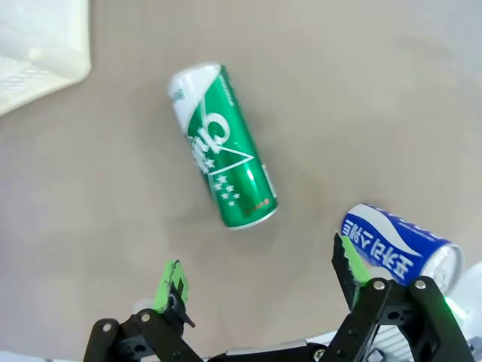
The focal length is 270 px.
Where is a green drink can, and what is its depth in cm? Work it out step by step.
Pixel: (201, 92)
Edge pixels: (191, 68), (254, 224)
Apparent span = sqrt((254 - 191)^2 + (224 - 68)^2) = 168 px
Physical span: about 13.3 cm
Distance from the camera = focal length * physical span / apparent span = 270 * 13.3 / 168 = 21.4 cm
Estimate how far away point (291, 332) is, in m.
0.299
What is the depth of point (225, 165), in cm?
20.7
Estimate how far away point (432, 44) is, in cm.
25.9
